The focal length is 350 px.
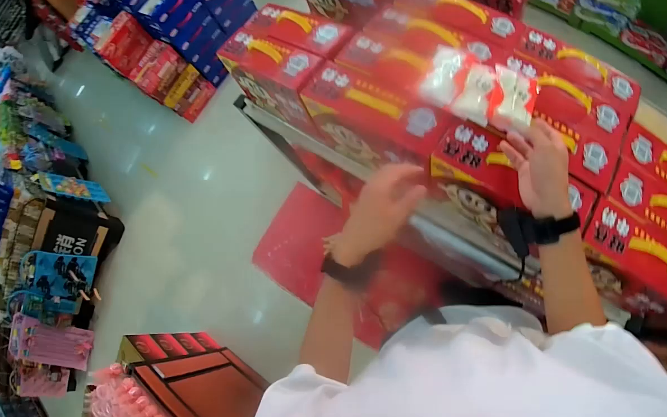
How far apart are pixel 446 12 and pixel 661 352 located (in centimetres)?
97.9

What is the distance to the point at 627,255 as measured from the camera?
394mm

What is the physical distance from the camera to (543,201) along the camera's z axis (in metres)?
0.360

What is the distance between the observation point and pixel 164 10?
1.397m

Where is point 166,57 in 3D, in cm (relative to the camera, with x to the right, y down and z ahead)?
(-96.8, -80.6, 161.3)

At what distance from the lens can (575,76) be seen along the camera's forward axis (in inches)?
19.17

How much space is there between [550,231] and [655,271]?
10.41 inches

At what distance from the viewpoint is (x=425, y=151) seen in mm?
534

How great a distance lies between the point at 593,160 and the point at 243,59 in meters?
0.710

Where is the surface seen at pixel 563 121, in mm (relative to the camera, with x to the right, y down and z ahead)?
(383, -154, 477)

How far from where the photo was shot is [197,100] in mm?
1991

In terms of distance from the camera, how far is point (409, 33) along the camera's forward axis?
596 mm

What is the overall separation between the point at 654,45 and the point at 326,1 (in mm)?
1875

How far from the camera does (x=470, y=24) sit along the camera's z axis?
22.47 inches

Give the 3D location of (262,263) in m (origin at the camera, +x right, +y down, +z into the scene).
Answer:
(-0.371, 0.278, 1.743)

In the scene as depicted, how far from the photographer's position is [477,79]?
0.498m

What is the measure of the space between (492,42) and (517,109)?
0.189 metres
